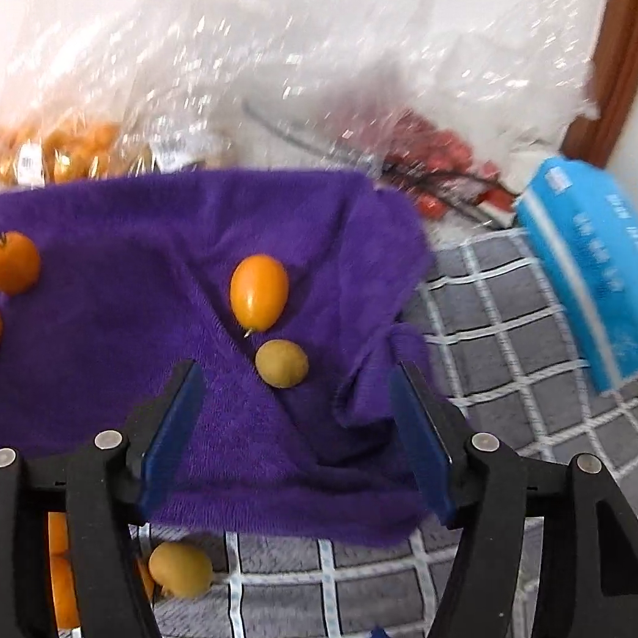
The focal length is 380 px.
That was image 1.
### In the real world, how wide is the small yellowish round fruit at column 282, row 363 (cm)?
2.6

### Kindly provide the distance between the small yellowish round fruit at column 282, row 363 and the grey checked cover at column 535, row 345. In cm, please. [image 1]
14.9

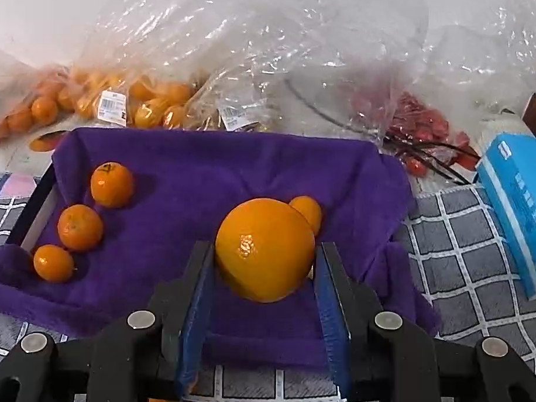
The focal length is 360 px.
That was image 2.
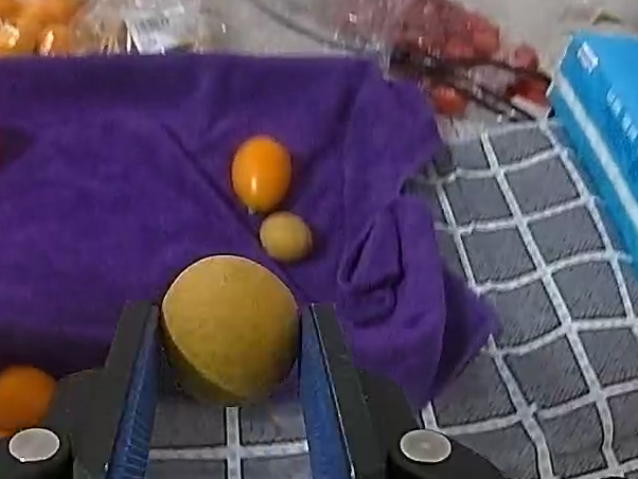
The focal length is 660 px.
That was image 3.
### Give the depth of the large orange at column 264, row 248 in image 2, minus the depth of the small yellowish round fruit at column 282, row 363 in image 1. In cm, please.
-6.8

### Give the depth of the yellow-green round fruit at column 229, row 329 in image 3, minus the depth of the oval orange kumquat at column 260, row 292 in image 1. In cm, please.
-8.8

